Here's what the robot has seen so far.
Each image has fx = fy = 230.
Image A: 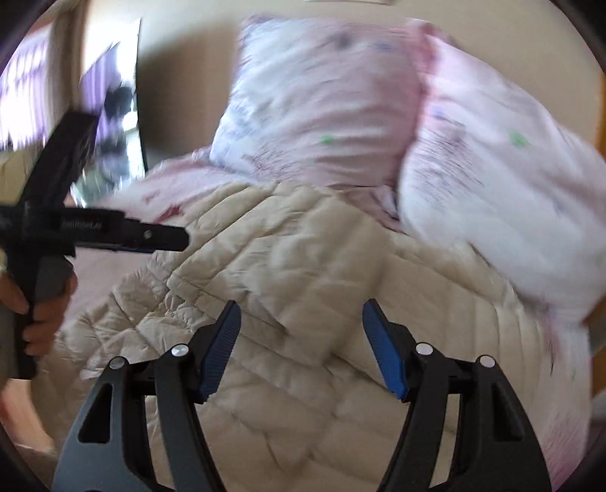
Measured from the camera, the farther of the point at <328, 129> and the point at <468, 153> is the point at <328, 129>.
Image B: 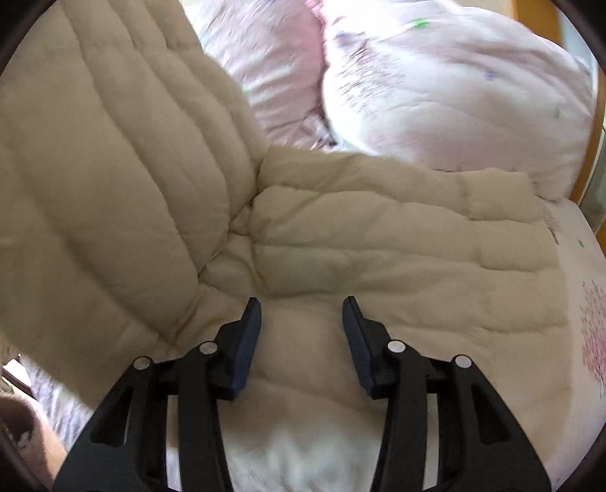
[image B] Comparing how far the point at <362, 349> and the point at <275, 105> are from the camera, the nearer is the point at <362, 349>.
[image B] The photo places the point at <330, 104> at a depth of 329 mm.
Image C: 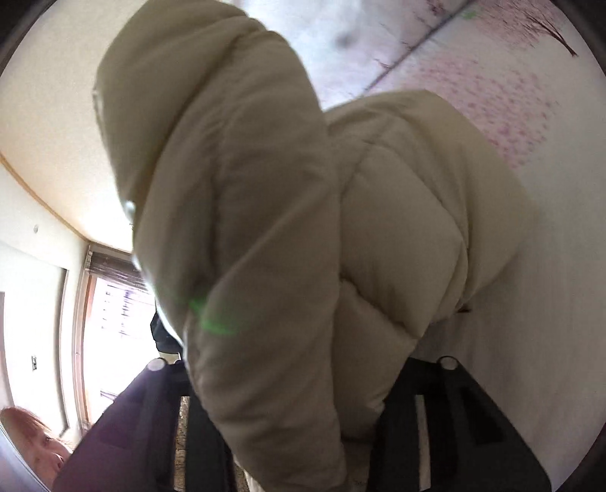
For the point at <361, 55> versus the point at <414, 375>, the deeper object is the point at <361, 55>.
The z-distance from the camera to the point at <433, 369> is 70 mm.
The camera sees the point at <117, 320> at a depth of 3327 mm.
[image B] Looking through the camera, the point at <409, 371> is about 59 mm away.
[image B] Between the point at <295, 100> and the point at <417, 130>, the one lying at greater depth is the point at <295, 100>.
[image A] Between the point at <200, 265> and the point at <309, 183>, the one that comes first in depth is the point at <200, 265>.
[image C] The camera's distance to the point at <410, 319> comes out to 58 mm.
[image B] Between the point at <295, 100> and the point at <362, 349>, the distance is 383 mm.
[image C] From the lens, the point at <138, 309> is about 3626 mm away.
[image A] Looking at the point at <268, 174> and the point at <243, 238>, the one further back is the point at <268, 174>.
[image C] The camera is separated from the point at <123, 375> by 2924 mm.
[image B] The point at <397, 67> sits 234 mm from the camera.
